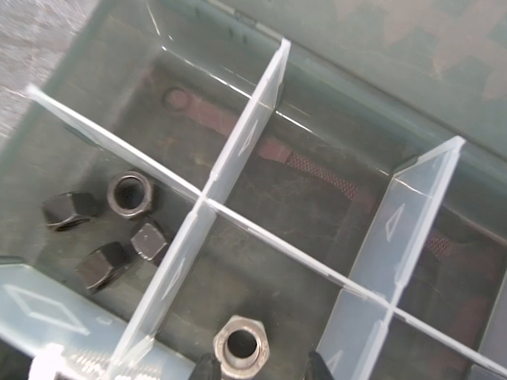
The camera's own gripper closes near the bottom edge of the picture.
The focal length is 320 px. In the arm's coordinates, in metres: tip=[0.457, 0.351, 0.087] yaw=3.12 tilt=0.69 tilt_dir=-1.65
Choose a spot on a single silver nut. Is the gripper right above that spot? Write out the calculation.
Single silver nut: pixel (240, 348)
Going straight down, the gripper lands at: (253, 340)
Error right in the image ≈ -0.006 m
Error up in the image ≈ -0.005 m
Image right, in the arm's axes = (cos(yaw), sin(yaw)) = (cos(3.12), sin(3.12)) = (-1.000, 0.022)
Image up, in the arm's axes = (-sin(yaw), cos(yaw)) = (-0.022, -1.000)
Move = error right * image right + error up * image up = -0.006 * (-1.000, 0.022) + (-0.005) * (-0.022, -1.000) = (0.006, 0.005) m
Goal = tip + move = (0.457, 0.351) + (0.006, 0.005) = (0.463, 0.356) m
Distance to move = sqrt(0.006^2 + 0.005^2) = 0.008 m
Lined up (within 0.02 m)? 0.008 < 0.02, so yes
